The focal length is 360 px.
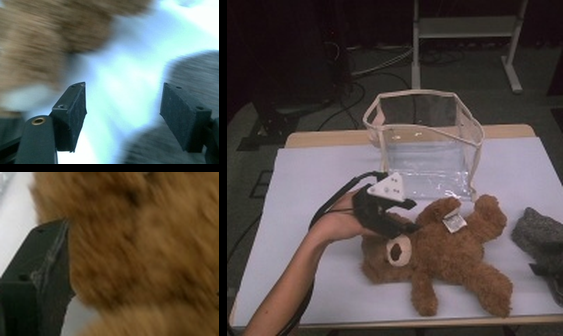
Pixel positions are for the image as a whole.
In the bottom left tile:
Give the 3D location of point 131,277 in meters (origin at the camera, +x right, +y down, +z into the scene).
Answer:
(0.011, 0.011, 0.183)

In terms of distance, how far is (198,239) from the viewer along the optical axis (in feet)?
0.563

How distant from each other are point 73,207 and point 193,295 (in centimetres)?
7.1

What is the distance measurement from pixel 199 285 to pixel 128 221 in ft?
0.154

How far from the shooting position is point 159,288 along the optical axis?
0.574ft

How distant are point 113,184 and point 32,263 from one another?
0.341 ft

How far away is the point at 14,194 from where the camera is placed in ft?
0.958

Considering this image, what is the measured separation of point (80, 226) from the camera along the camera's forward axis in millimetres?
181

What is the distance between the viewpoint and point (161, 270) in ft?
0.571

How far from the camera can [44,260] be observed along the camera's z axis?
80 mm

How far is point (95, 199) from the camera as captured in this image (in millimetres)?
177

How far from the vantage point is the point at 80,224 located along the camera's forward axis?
0.181 meters

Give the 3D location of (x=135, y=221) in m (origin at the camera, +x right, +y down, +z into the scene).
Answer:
(0.013, -0.017, 0.182)

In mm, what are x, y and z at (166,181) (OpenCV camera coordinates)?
(29, -37, 177)

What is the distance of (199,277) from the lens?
0.169 metres
